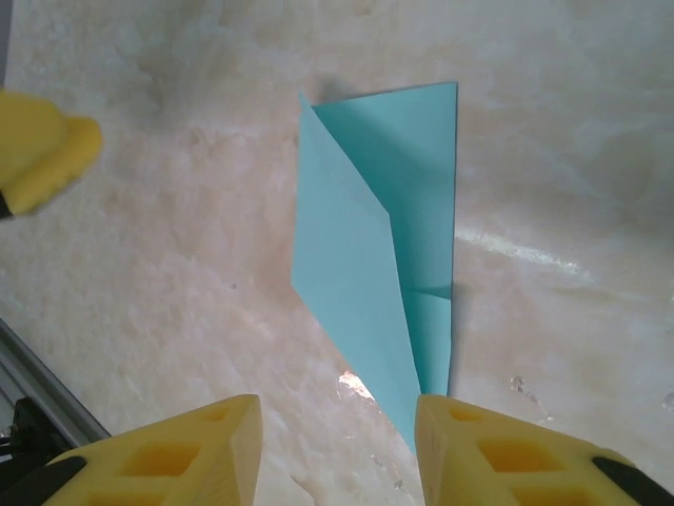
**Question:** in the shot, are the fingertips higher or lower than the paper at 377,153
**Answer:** In the shot, the fingertips appear lower than the paper at 377,153.

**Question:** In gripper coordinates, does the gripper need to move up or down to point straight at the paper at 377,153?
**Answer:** It's up in the gripper's frame.

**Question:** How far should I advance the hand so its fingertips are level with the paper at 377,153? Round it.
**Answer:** I'd say 0.15 m.

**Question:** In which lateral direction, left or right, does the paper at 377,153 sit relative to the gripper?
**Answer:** Right, that's it.

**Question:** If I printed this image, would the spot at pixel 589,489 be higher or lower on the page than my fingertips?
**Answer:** The spot at pixel 589,489 is lower in the image.

